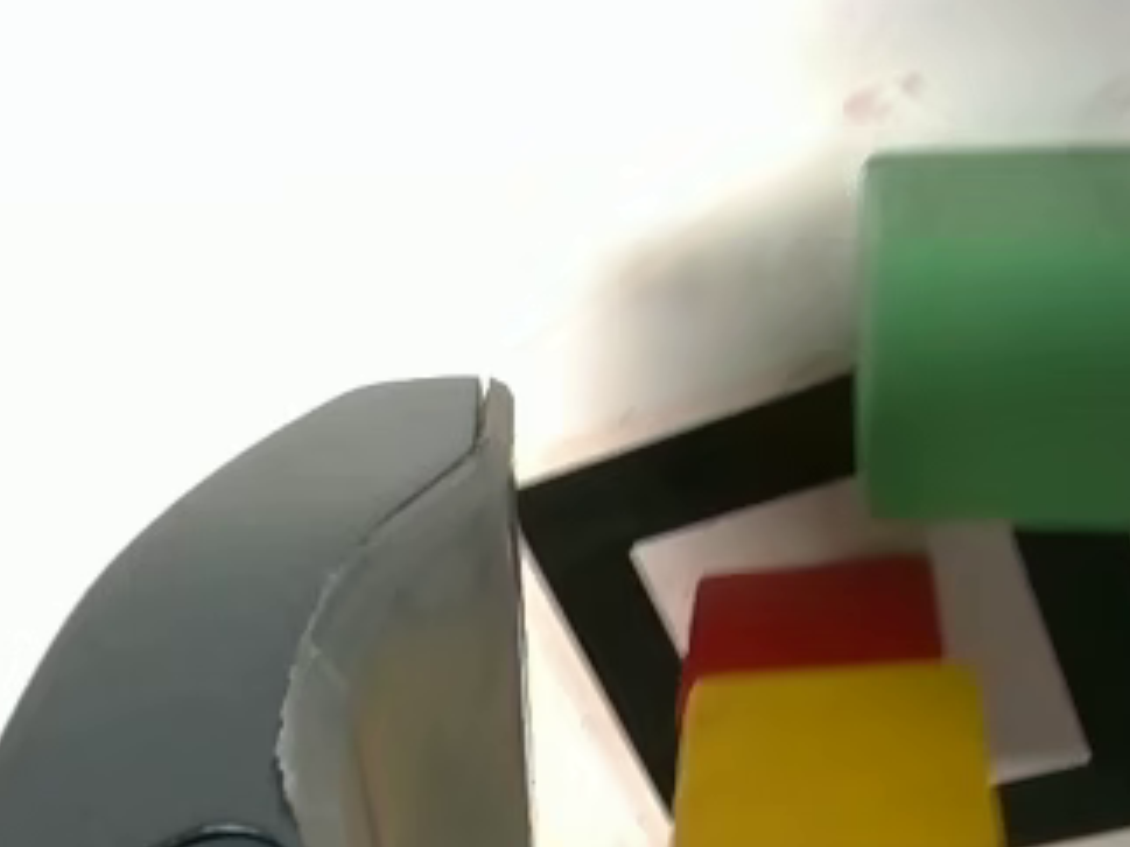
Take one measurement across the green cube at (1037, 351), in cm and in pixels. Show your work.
Actual size ≈ 5.3 cm
Endpoints: (1033, 526), (1042, 152)
Size in the image = √((1042 - 1033)² + (526 - 152)²) = 374 px
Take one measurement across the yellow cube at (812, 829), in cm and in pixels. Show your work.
Actual size ≈ 4.0 cm
Endpoints: (676, 829), (998, 829)
Size in the image = 998 - 676 = 322 px
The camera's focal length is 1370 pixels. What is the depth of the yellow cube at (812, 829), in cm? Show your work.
Distance = focal length × actual size / size in the image = 1370 × 4.0 / 322 = 17.0 cm
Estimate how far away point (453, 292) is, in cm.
22.5
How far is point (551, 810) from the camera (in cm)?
27.9
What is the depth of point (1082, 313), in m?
0.167
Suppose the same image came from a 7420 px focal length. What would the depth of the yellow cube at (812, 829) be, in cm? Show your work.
Distance = focal length × actual size / size in the image = 7420 × 4.0 / 322 = 92.2 cm
